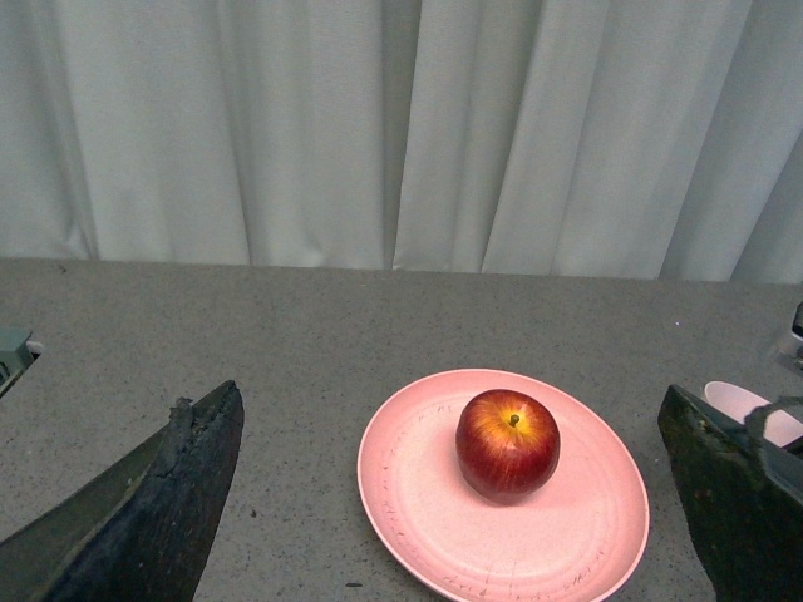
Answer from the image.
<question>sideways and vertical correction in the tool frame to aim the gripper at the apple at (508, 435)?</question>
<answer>6.8 centimeters to the right / 19.4 centimeters down</answer>
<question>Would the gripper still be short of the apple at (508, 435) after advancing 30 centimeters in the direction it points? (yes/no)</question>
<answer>no</answer>
